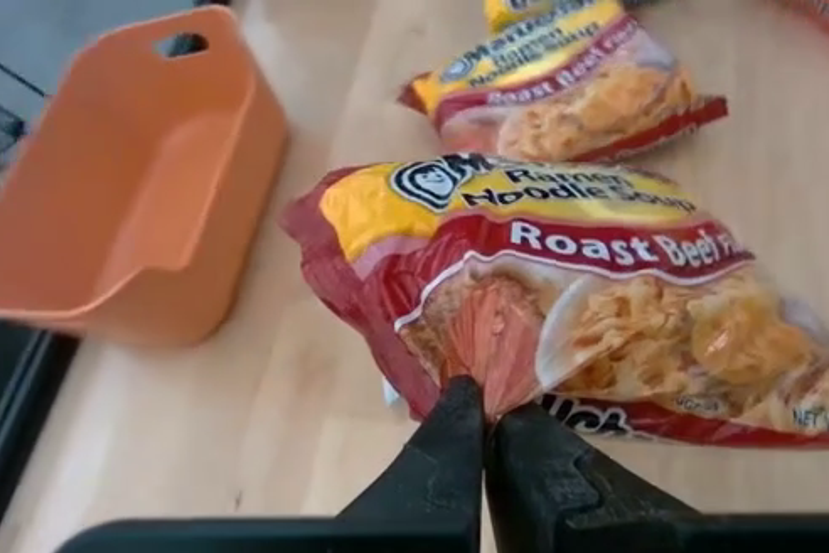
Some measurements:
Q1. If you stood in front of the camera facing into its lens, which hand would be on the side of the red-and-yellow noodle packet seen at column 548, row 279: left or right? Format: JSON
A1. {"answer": "left"}

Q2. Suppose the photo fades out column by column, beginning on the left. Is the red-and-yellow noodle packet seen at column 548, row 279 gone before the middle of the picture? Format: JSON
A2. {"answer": "no"}

